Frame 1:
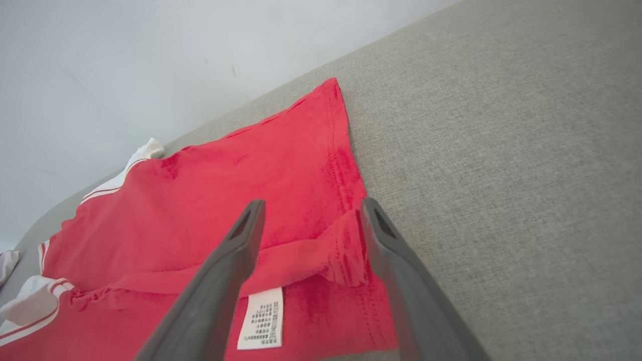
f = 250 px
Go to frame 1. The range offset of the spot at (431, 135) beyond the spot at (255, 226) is 3.0 inches.
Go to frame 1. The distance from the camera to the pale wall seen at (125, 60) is 16.4 inches.
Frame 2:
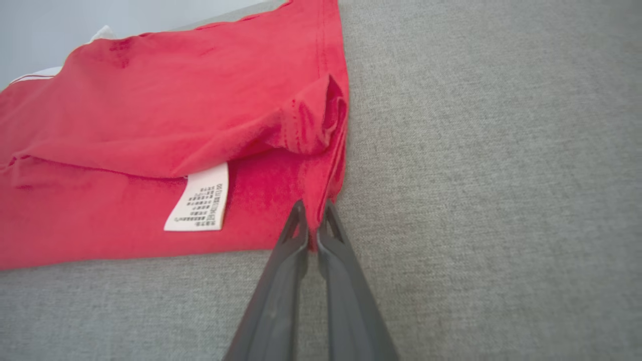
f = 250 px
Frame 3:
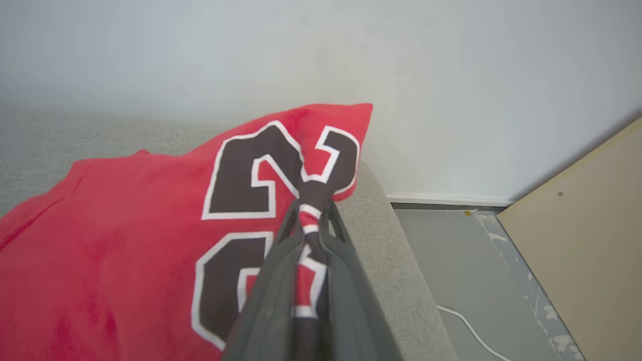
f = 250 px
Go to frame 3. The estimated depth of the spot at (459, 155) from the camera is 20.3 inches.
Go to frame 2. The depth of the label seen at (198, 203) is 4.6 inches.
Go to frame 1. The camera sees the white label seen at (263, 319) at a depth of 5.5 inches.
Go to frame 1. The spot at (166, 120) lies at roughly 20.1 inches from the camera.
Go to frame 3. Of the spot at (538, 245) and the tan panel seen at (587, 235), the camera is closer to the tan panel seen at (587, 235).
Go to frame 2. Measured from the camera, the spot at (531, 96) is 4.7 inches away.
